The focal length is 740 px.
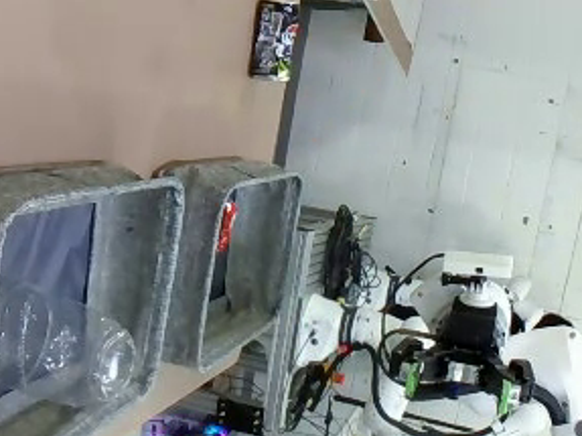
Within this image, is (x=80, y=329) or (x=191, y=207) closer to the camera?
(x=80, y=329)

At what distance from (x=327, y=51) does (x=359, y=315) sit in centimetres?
185.9

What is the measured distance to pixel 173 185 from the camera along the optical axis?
0.670 meters

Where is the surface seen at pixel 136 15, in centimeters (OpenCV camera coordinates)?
(-15.0, -20.0, 69.4)

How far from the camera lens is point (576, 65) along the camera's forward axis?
3.265 meters

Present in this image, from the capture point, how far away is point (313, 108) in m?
3.670

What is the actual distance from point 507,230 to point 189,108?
9.321 ft

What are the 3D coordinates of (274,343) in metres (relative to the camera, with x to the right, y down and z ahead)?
(-0.046, 0.342, 1.997)

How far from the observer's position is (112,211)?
2.293ft

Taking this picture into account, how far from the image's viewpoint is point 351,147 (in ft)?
11.913

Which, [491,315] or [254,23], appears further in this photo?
[254,23]

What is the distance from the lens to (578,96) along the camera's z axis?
10.746 feet

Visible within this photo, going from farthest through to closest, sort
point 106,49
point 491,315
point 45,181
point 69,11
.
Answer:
1. point 491,315
2. point 106,49
3. point 69,11
4. point 45,181

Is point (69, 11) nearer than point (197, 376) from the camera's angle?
Yes

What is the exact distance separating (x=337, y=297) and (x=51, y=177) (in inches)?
67.14

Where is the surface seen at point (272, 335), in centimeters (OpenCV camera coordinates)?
(-5.1, 32.1, 200.6)

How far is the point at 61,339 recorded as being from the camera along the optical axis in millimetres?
639

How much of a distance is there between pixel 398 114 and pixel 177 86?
2830mm

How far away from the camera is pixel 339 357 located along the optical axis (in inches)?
87.21

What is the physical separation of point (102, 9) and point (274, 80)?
0.416 metres

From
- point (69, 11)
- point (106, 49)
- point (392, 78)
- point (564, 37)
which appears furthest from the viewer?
point (392, 78)

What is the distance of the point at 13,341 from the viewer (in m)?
0.590

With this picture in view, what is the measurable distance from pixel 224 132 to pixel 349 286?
4.471ft
